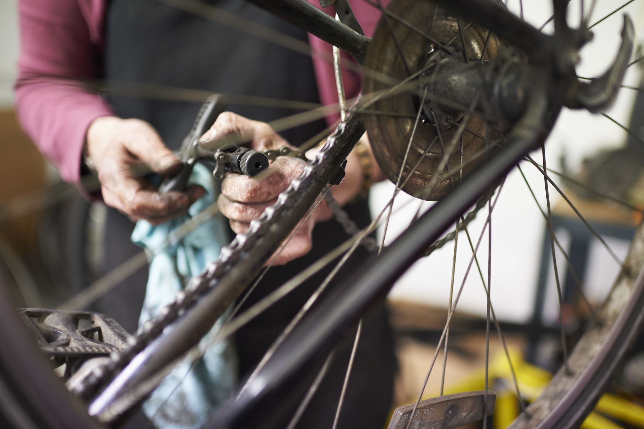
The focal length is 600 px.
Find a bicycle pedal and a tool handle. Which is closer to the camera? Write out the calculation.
Bicycle pedal: pixel (74, 333), depth: about 51.2 cm
Tool handle: pixel (191, 141), depth: about 58.5 cm
Depths: 51.2 < 58.5
Closer to the camera: bicycle pedal
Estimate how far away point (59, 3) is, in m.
0.769
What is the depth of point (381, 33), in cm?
49.8
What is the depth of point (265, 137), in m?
0.568
